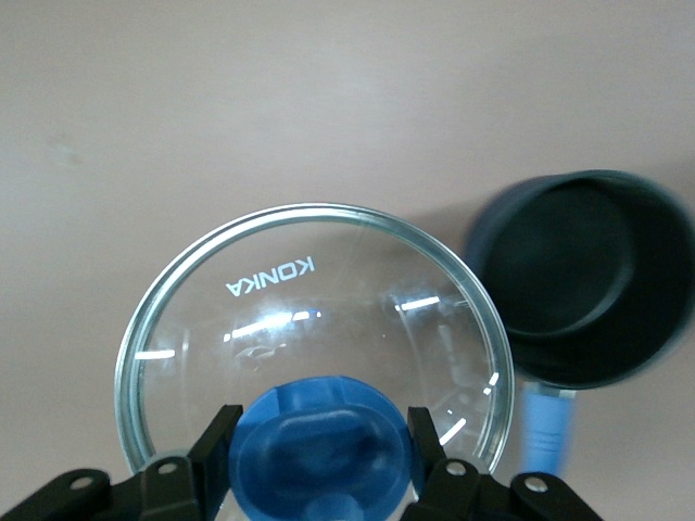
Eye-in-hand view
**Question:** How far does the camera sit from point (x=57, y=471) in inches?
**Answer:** 18.9

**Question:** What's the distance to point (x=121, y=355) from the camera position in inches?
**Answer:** 7.1

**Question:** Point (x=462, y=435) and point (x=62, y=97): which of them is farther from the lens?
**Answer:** point (x=62, y=97)

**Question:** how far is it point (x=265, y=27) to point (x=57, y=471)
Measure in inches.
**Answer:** 20.8

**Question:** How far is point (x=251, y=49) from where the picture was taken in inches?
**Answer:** 14.4

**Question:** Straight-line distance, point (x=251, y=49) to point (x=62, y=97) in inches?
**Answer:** 7.2

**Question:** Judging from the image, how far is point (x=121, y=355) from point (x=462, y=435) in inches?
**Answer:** 6.2

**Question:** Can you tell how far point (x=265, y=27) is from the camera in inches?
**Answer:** 14.2

